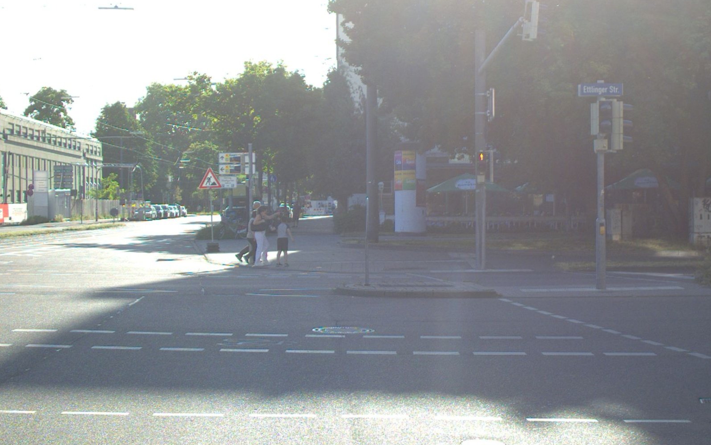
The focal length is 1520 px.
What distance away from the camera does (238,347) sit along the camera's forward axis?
663 inches

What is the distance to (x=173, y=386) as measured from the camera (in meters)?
13.3

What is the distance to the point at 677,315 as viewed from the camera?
2107cm

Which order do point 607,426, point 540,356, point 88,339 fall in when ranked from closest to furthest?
point 607,426 → point 540,356 → point 88,339

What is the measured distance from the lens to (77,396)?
493 inches

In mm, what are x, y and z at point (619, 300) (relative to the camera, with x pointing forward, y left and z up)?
(23590, -4087, -1202)

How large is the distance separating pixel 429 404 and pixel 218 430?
227cm

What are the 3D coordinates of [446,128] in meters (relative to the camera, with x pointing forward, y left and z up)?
(45.76, -2.74, 2.81)

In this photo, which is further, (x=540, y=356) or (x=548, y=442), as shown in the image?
(x=540, y=356)

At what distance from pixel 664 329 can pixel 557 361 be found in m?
3.89

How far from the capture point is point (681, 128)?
45732 mm

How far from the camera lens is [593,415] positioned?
11879 millimetres

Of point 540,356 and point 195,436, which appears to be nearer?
point 195,436

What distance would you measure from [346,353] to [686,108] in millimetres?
30283

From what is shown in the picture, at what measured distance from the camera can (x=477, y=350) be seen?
55.5ft

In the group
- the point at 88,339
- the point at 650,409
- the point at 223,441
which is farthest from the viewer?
the point at 88,339

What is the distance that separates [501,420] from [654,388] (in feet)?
8.71

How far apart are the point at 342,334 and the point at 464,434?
7863mm

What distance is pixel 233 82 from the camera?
7792 cm

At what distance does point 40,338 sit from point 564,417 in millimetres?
7682

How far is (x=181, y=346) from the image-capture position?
16666 mm

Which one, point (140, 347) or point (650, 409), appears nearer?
point (650, 409)

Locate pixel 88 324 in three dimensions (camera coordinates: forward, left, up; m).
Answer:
(19.20, 3.36, -1.27)
